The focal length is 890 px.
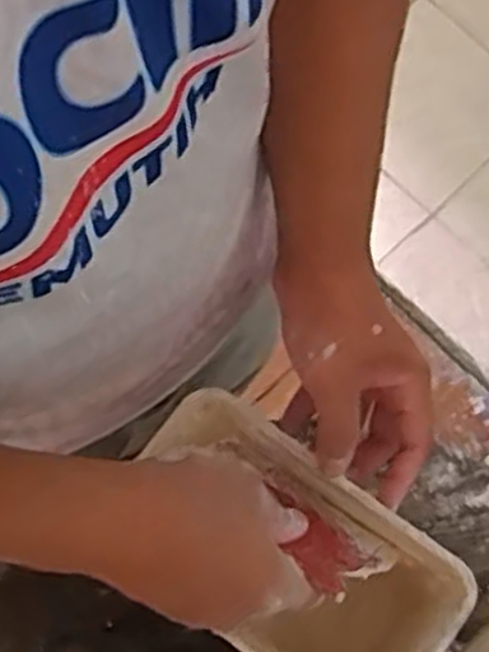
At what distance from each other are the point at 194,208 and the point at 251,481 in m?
0.134

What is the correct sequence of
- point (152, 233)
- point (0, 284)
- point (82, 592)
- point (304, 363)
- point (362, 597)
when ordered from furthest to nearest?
point (82, 592) → point (362, 597) → point (304, 363) → point (152, 233) → point (0, 284)

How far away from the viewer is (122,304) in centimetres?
38.5

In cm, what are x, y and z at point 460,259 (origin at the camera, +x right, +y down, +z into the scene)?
(37.3, -11.5, 154.8)

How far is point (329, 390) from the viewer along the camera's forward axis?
0.471 metres

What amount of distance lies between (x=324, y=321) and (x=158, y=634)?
0.228 m

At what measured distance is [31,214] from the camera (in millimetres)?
294

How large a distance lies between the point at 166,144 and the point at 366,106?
15.3 centimetres

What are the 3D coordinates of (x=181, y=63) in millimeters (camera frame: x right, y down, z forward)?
(-22, -92, 322)

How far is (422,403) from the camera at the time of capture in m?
0.498

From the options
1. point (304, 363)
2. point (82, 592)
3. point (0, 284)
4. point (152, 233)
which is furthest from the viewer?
point (82, 592)

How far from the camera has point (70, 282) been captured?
33.8 cm

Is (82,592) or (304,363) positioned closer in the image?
(304,363)

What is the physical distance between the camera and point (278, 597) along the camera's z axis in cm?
40.4

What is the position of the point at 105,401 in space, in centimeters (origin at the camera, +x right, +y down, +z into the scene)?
(-8.4, 4.6, 54.0)

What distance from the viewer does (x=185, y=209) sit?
37.9 centimetres

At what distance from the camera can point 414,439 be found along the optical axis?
0.499 meters

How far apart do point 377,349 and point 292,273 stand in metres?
0.062

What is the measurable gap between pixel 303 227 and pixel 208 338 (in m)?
0.118

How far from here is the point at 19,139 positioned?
27.1 cm

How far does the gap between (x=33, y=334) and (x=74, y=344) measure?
0.029 meters

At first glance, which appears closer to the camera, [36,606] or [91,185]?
[91,185]
